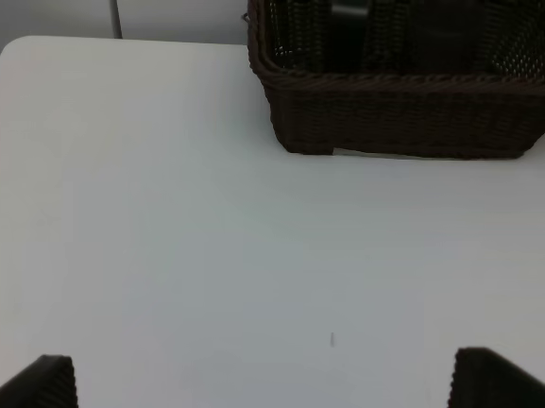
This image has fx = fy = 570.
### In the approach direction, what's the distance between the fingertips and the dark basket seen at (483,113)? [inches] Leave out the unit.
14.9

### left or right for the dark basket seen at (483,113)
right

